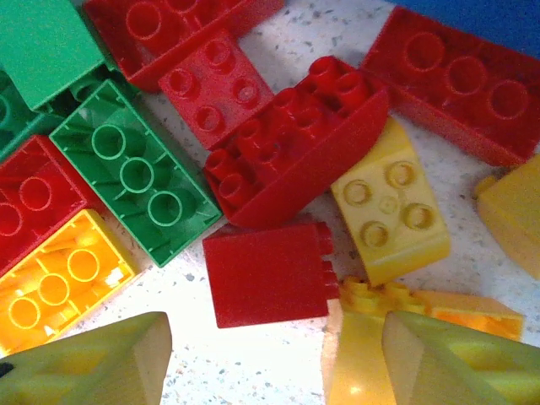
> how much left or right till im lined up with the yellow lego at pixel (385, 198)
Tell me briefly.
Close to 3.8 centimeters to the right.
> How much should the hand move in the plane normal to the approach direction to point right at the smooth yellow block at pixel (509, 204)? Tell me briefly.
Shift 8.1 centimeters to the right and 2.2 centimeters up.
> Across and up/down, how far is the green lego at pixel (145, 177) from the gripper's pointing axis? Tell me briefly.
You'd move 5.0 centimeters to the left and 2.6 centimeters up.
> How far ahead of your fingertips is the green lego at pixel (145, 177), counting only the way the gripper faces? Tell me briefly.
Around 5.1 centimeters forward.
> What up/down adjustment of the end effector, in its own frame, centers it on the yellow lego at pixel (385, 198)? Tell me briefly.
You'd move 2.4 centimeters up.
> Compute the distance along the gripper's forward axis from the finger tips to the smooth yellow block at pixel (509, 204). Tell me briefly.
Approx. 3.5 centimeters.
